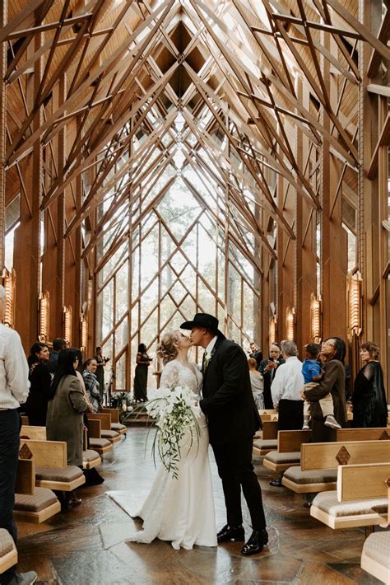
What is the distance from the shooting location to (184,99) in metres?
18.3

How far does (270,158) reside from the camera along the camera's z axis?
12883 mm

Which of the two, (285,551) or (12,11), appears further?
(12,11)

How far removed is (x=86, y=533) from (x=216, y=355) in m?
1.69

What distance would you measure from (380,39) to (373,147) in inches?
59.7

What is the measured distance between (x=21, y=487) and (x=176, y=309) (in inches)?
664

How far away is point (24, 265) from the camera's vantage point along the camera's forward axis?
1192 cm

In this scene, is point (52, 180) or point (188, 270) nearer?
point (52, 180)

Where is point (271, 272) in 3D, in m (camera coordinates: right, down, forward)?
(2.24, -0.59, 19.59)

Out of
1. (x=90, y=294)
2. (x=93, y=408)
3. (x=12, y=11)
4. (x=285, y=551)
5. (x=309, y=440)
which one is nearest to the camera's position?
(x=285, y=551)

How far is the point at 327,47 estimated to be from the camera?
38.7ft

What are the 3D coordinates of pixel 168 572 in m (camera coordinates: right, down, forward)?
(-0.17, 1.72, 4.15)

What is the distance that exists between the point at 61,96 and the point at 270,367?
23.5 ft

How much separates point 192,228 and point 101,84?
710cm

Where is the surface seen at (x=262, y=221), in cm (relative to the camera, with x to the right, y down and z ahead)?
(191, -201, 1897)

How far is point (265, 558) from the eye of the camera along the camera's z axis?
4.45m

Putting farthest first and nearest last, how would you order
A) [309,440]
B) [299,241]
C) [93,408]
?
[299,241]
[93,408]
[309,440]

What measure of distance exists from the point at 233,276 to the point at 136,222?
356cm

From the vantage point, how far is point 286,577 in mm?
4066

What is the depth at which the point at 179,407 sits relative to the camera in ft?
15.6

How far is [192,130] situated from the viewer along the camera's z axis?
1727 cm

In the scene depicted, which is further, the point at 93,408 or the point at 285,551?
the point at 93,408

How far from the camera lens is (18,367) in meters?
3.52
